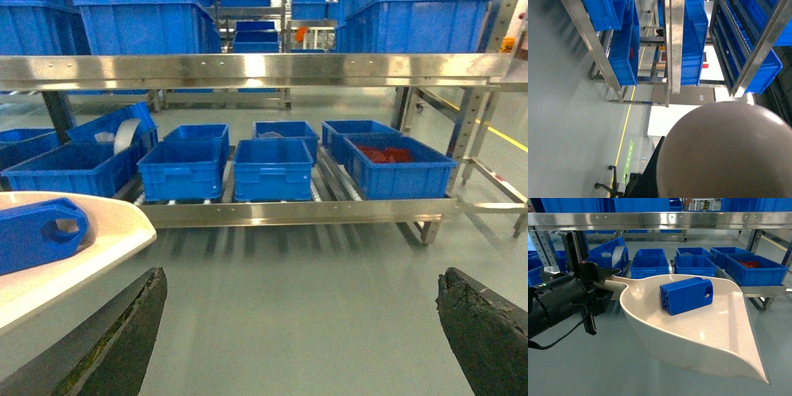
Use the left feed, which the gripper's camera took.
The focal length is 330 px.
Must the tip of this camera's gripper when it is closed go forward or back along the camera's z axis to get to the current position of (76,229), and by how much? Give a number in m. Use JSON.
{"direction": "forward", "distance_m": 0.175}

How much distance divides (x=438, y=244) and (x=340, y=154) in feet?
2.165

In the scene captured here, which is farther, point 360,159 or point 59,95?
point 59,95

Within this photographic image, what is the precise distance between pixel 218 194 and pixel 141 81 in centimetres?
52.2

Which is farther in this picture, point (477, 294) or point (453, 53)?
point (453, 53)

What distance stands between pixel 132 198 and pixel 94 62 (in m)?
0.592

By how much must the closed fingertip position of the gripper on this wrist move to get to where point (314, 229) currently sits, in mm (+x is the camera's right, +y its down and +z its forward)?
(238, 104, 1654)

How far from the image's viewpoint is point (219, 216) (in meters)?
1.291

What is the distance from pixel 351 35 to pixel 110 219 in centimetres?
130.6

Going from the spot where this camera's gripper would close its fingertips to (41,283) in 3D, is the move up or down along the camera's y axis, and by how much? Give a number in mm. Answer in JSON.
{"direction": "down", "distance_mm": 34}

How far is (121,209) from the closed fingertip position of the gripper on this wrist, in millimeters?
231

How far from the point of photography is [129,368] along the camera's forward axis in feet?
0.259

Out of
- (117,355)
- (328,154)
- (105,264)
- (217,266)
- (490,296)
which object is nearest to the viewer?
(117,355)

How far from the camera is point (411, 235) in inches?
66.74

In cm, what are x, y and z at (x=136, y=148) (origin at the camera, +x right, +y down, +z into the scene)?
(-65.5, -28.5, 163.9)

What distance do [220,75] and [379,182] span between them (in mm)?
719

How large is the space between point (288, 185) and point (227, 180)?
1.115ft

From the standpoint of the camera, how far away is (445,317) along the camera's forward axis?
0.393 feet

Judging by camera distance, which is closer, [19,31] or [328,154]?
[19,31]

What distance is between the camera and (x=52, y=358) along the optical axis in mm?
65

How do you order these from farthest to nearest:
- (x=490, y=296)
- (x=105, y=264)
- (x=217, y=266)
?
(x=217, y=266)
(x=105, y=264)
(x=490, y=296)

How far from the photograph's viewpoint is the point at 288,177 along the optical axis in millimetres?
1296

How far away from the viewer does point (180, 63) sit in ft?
3.251

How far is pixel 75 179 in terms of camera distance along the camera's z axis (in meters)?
1.222

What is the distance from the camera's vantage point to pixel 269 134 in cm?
184.5

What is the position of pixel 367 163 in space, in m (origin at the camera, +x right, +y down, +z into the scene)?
(0.389, -0.163, 1.289)

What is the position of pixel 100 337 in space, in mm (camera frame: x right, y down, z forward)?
(-36, 28, 70)
